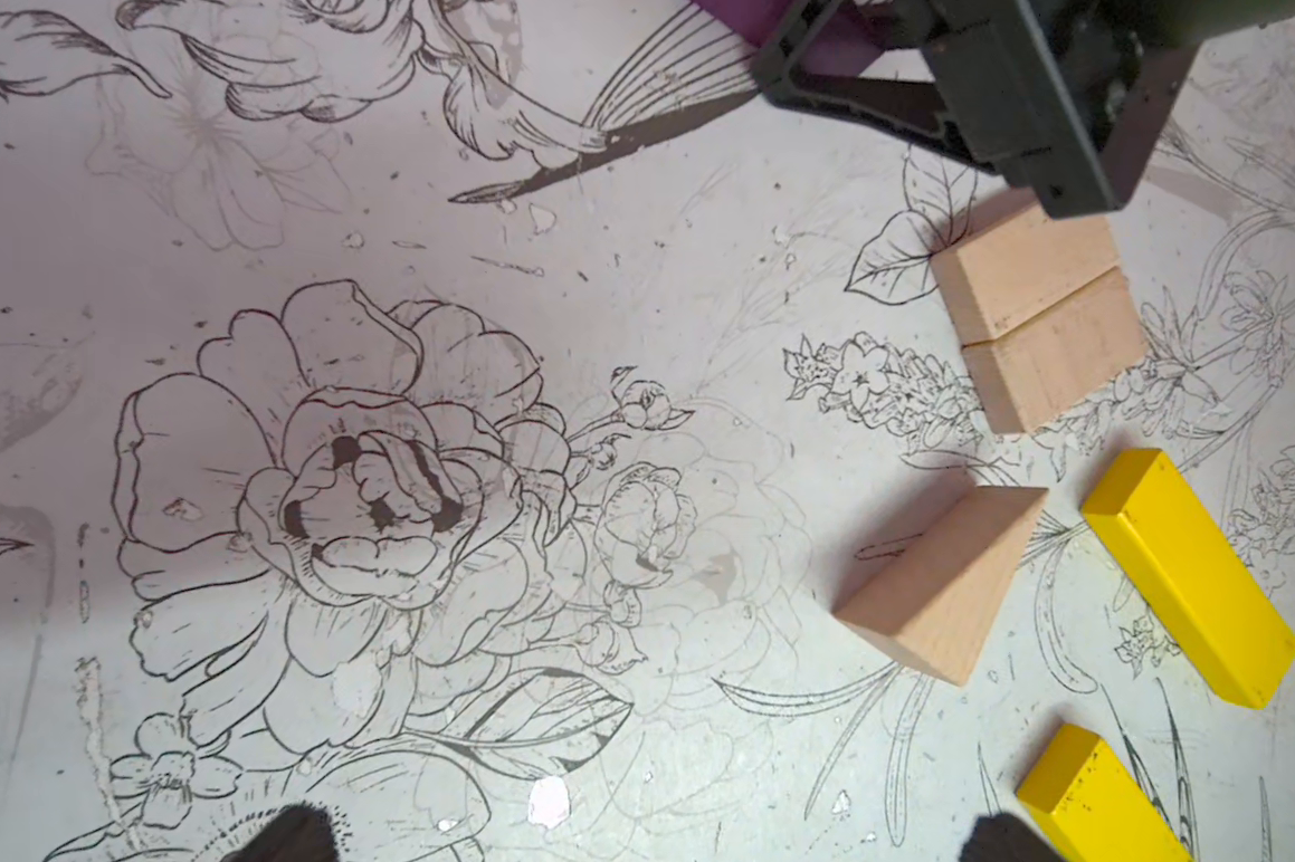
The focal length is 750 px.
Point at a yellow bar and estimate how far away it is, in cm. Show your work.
Location: (1142, 509)
Endpoints: (1111, 466), (1275, 689)
Size in the image = sqrt((1275 - 1111)^2 + (689 - 466)^2) = 277 px
Actual size ≈ 9.6 cm
Depth = focal length * actual size / size in the image = 750 * 9.6 / 277 = 26.0 cm
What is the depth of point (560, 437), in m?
0.201
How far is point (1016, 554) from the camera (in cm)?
21.1
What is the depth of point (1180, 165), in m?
0.280
